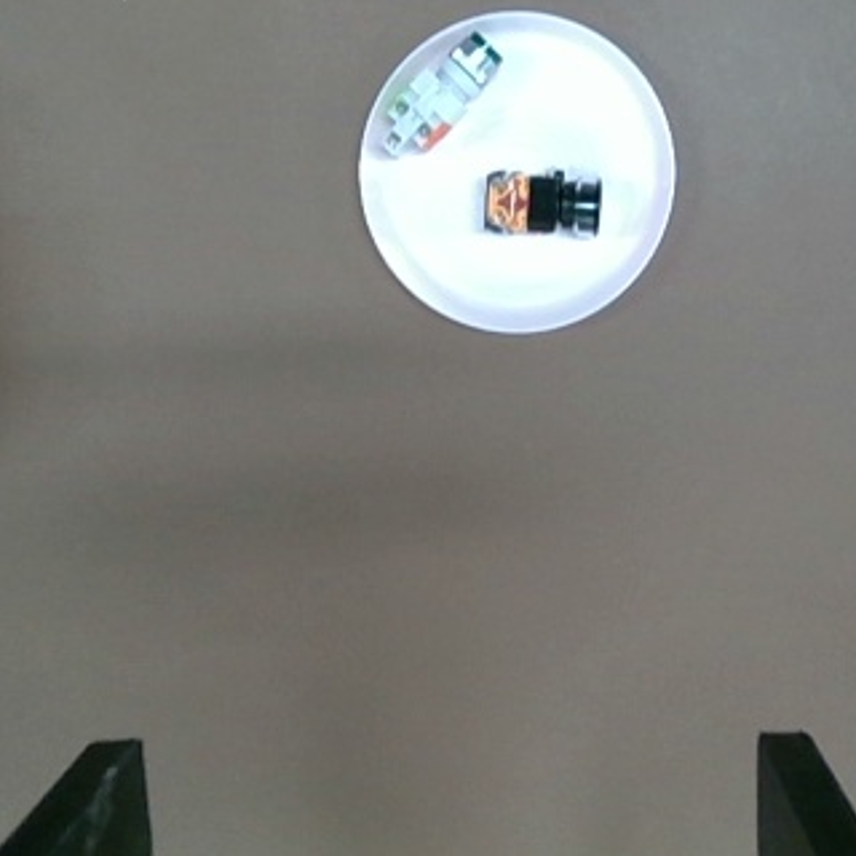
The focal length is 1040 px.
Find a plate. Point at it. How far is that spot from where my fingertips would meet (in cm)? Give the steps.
Where the fingertips would meet: pixel (451, 755), depth ~ 16.4 cm
Plate: pixel (571, 105), depth ~ 60.9 cm
Forward = object depth - fingertip depth = 60.9 - 16.4 = 44.5 cm
Right of the fingertips ~ 4.1 cm
Down from the fingertips ~ -22.1 cm
Straight-line distance = sqrt(forward**2 + right**2 + down**2) = sqrt(44.5**2 + 4.1**2 + (-22.1)**2) = 49.9 cm
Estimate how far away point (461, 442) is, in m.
0.655
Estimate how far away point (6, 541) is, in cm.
68.0
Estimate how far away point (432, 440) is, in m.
0.656
